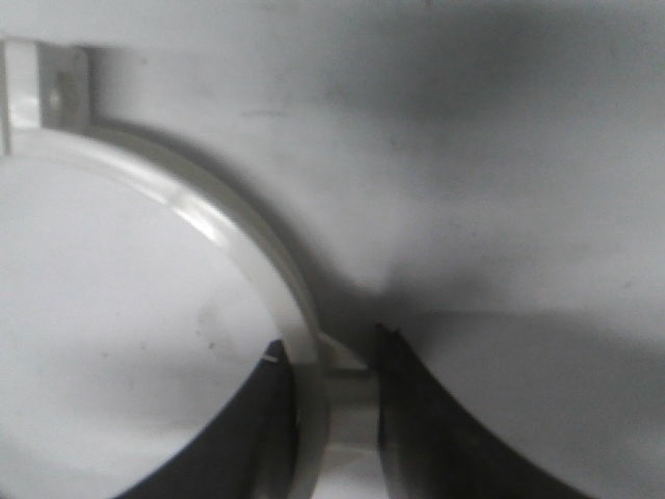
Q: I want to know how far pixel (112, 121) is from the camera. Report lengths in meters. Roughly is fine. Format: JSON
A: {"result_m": 0.11}
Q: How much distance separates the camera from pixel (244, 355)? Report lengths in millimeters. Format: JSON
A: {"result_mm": 129}
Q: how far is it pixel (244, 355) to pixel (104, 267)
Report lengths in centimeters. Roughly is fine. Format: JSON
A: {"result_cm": 4}
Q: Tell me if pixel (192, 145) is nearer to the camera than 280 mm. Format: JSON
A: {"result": true}
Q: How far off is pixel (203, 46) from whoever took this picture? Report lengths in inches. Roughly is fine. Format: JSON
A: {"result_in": 4}
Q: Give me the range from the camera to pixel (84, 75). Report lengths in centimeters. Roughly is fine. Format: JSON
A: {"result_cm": 11}
